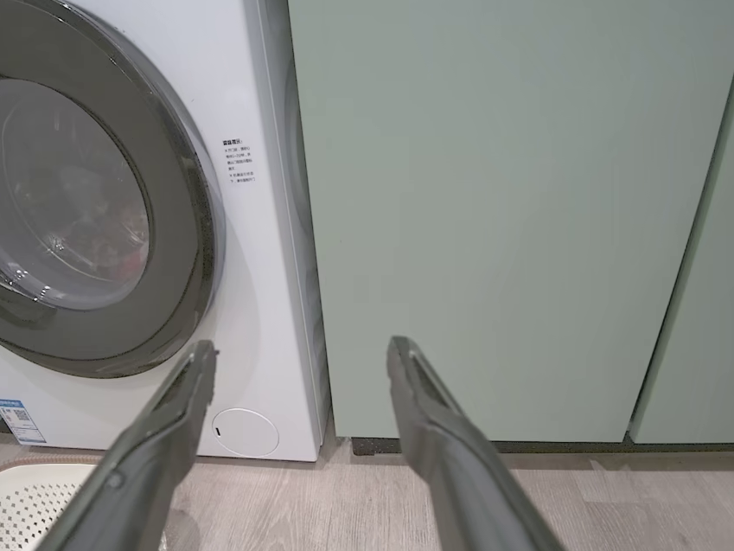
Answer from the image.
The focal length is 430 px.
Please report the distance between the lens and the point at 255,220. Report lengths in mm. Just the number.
496
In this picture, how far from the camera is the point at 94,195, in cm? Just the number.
50.4
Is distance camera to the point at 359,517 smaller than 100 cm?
Yep.
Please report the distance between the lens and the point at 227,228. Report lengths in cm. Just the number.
50.2
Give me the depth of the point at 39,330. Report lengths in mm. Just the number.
557
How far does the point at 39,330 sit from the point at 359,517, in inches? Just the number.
22.0
